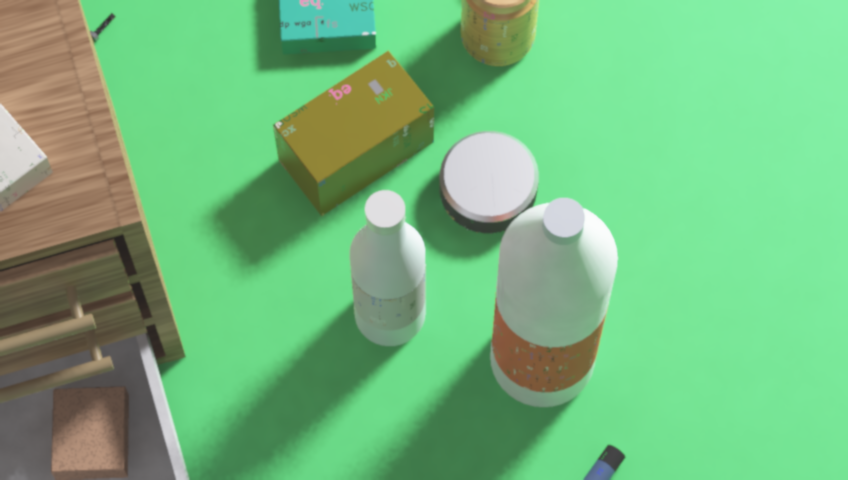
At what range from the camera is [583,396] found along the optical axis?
5.937 feet

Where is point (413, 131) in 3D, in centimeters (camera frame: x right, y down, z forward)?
(-0.9, -9.2, 184.3)

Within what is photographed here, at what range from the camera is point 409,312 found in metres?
1.764

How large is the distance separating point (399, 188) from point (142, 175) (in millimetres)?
224

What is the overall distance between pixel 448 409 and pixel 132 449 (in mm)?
263

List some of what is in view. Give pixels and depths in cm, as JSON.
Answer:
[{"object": "bottle", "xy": [388, 273], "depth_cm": 168.4}]

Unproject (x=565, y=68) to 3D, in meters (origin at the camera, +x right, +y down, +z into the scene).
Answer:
(0.126, -0.152, 1.922)

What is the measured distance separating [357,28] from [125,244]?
36.9 cm

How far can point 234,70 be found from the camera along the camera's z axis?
192.2 cm

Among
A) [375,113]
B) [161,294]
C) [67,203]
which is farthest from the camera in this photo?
[375,113]

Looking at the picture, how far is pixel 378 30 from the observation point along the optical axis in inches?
76.23

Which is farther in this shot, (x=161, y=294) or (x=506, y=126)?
(x=506, y=126)

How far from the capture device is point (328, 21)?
1.908 m

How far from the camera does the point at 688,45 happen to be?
6.333 ft

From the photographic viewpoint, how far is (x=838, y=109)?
1907 millimetres

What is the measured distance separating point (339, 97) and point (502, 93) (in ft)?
0.537

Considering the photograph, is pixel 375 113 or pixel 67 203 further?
pixel 375 113

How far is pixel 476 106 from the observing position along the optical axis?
1.908 metres
